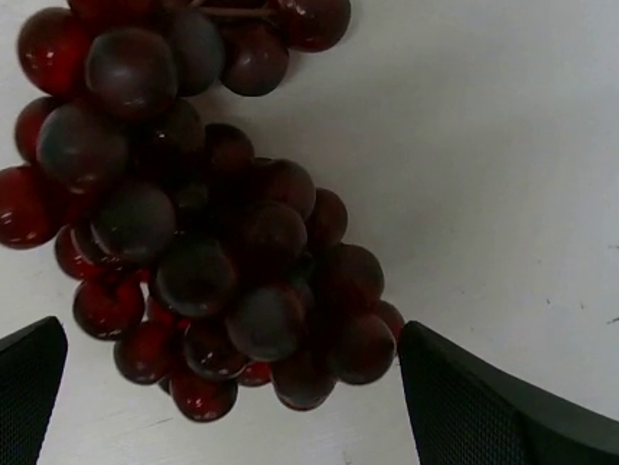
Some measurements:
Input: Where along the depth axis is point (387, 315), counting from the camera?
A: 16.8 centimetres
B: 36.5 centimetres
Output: A: 16.8 centimetres
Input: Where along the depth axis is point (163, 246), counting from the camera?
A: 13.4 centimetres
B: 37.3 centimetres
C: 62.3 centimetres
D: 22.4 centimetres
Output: A: 13.4 centimetres
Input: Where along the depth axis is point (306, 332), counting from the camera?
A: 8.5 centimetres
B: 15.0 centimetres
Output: B: 15.0 centimetres
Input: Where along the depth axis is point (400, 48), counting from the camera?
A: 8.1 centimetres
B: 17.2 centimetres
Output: B: 17.2 centimetres
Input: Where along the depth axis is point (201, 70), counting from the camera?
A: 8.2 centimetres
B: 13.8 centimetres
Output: B: 13.8 centimetres
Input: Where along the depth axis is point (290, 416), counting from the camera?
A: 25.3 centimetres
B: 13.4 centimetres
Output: A: 25.3 centimetres
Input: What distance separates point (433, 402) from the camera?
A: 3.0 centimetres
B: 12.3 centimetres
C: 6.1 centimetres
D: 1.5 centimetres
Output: B: 12.3 centimetres
